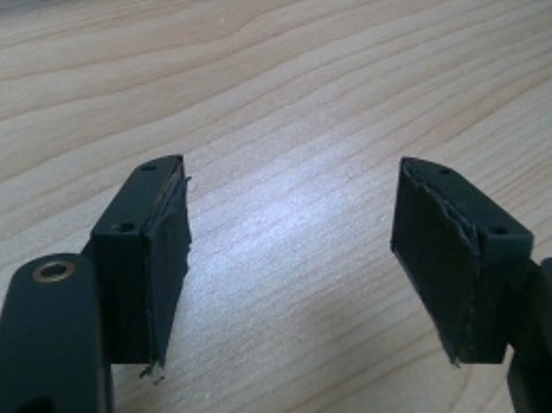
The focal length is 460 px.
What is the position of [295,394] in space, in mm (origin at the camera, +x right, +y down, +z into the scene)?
(4, 44, 108)

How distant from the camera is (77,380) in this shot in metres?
0.052

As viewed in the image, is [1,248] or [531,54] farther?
[531,54]

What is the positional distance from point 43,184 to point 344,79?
10.2cm

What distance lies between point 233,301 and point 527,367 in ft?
0.215

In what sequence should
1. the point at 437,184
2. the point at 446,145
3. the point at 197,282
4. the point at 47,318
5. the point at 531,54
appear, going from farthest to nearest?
the point at 531,54
the point at 446,145
the point at 197,282
the point at 437,184
the point at 47,318

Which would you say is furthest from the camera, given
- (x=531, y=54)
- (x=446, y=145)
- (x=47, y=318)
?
(x=531, y=54)

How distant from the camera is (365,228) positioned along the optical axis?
5.30 inches

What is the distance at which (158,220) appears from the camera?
0.079m

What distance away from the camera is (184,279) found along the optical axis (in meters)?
0.114

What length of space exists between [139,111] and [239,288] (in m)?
0.060

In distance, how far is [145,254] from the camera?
0.074m

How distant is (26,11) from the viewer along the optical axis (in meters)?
0.141

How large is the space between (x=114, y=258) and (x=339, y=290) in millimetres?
67

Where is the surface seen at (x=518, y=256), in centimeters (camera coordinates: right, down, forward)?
(3.7, 0.8, 7.2)

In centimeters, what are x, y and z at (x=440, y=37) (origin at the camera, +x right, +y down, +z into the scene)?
(6.6, -6.8, 18.7)

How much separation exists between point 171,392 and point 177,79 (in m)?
0.092

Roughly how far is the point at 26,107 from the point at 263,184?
0.228 ft

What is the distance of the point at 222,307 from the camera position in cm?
11.4

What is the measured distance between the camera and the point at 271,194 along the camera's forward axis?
0.132m

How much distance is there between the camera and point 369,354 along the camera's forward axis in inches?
4.62
